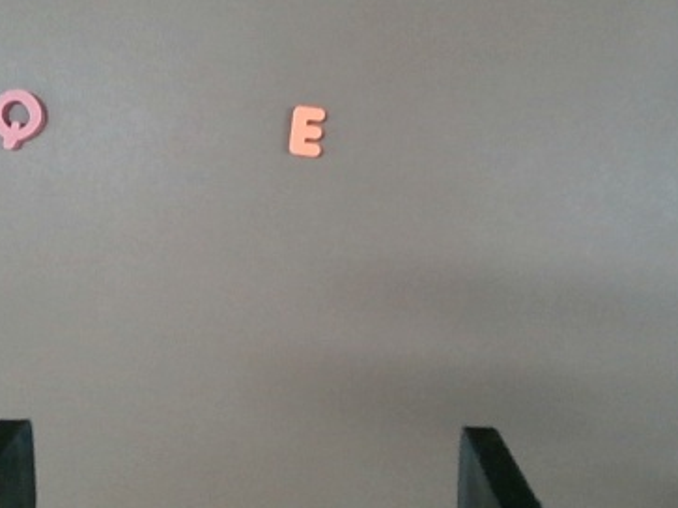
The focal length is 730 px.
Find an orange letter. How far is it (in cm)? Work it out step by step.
Position in the image: (309, 131)
Endpoints: (303, 157), (309, 105)
Size in the image = sqrt((309 - 303)^2 + (157 - 105)^2) = 52 px
True size: about 3.4 cm
Distance from the camera = focal length * true size / size in the image = 730 * 3.4 / 52 = 47.7 cm
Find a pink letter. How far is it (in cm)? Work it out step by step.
Position in the image: (17, 118)
Endpoints: (0, 94), (32, 137)
Size in the image = sqrt((32 - 0)^2 + (137 - 94)^2) = 54 px
True size: about 3.5 cm
Distance from the camera = focal length * true size / size in the image = 730 * 3.5 / 54 = 47.3 cm
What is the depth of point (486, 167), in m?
0.49
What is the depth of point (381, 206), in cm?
48.3
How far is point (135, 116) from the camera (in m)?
0.48
